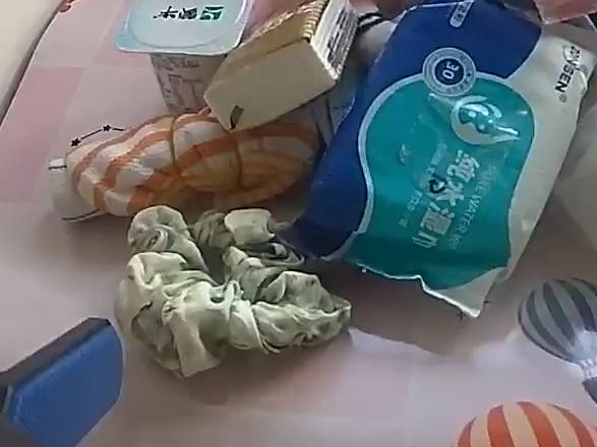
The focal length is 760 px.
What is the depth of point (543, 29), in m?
0.318
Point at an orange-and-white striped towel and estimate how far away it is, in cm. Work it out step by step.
Position in the image: (185, 160)
Edges: (189, 114), (195, 203)
Span in pixels = √((195 - 189)² + (203 - 114)²) = 89 px
True span ≈ 4.0 cm
Distance = focal length × true span / span in pixels = 760 × 4.0 / 89 = 34.2 cm
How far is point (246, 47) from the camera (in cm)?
32.5
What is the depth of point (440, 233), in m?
0.291
